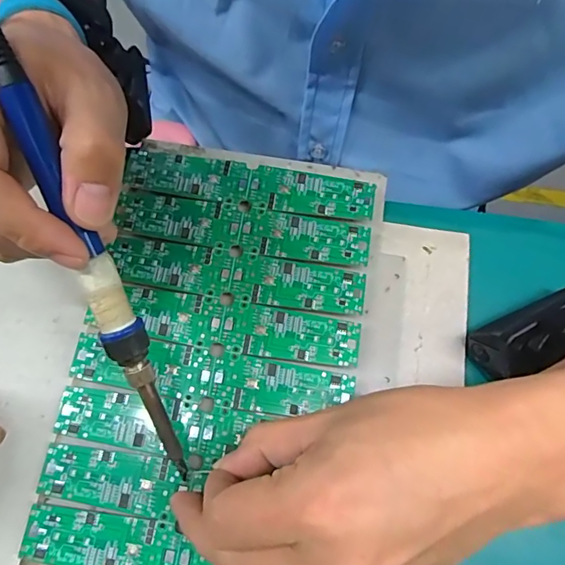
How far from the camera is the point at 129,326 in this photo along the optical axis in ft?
0.636

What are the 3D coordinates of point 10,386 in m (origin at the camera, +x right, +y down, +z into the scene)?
(-0.148, 0.057, 0.243)

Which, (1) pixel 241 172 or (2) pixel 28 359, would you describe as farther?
(1) pixel 241 172

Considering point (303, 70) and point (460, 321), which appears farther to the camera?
point (303, 70)

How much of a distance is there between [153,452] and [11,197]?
0.453 feet

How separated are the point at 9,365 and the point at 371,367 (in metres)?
0.200

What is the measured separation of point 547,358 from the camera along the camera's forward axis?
0.223m

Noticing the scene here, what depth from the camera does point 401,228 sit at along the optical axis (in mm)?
286

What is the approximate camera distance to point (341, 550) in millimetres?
147

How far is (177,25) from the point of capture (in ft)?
1.002

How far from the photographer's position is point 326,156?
36.3cm

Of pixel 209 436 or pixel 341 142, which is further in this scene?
pixel 341 142

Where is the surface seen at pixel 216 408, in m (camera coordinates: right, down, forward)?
(-0.034, 0.066, 0.237)

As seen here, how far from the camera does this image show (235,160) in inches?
11.61

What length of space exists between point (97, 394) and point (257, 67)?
230 mm

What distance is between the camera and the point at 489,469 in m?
0.167

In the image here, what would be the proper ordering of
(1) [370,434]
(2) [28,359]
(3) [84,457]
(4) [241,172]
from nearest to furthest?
(1) [370,434]
(3) [84,457]
(2) [28,359]
(4) [241,172]

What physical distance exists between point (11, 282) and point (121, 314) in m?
0.117

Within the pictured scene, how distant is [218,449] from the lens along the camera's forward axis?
0.755 feet

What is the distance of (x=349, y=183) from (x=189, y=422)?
0.165 meters

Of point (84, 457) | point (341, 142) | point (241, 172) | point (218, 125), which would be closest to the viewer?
point (84, 457)

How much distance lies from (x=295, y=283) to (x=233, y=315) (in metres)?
0.039

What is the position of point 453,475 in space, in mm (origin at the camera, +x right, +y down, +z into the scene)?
(60, 68, 164)
